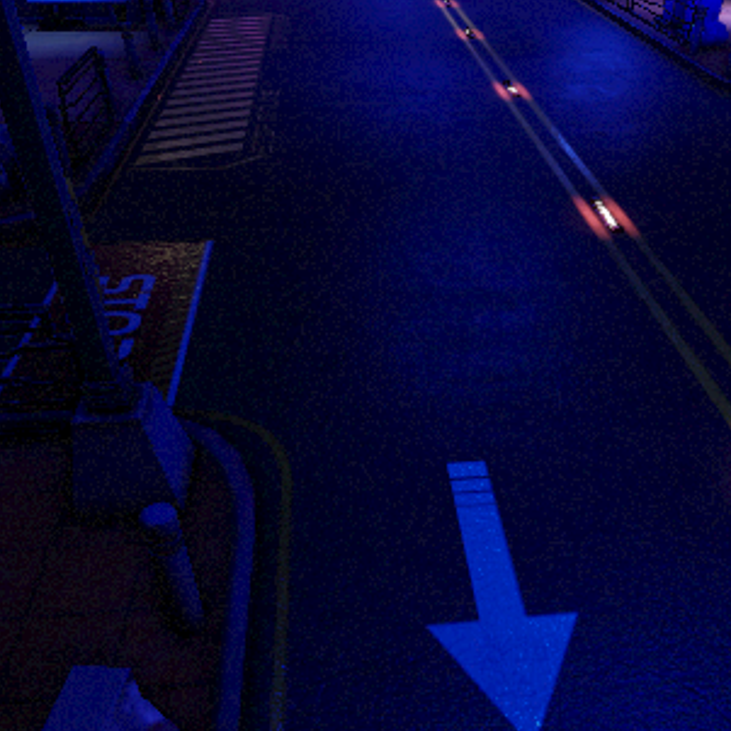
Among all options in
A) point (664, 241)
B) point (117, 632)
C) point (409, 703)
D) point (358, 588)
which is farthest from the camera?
point (664, 241)

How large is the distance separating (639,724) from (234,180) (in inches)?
439

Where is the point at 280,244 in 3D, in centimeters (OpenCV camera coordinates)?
(-112, -162, 1148)

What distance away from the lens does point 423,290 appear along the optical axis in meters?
10.2

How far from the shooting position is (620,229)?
455 inches

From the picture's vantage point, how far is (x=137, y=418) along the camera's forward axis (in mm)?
6171

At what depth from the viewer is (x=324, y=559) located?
6153mm

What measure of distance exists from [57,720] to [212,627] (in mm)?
1611

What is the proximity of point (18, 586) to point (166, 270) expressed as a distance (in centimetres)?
572

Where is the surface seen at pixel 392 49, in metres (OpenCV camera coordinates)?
(0.87, -8.17, 22.11)

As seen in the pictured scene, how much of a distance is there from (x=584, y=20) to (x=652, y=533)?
23422 mm

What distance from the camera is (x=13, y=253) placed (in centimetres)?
1139

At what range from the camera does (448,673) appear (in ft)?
16.9

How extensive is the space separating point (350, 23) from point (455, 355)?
1927 centimetres

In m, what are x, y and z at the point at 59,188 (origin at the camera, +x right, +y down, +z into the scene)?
(-1.92, -1.08, 5.46)

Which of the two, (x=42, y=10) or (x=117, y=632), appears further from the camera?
(x=42, y=10)

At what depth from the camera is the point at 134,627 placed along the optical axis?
5428mm

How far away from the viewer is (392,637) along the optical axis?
544 cm

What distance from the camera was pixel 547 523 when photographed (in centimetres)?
638

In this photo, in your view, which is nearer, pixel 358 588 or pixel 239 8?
pixel 358 588

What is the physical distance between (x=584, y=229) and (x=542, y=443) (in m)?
5.40

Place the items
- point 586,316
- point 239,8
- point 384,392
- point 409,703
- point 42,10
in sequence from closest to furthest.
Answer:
point 409,703 → point 384,392 → point 586,316 → point 42,10 → point 239,8

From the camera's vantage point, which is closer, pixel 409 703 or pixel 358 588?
pixel 409 703
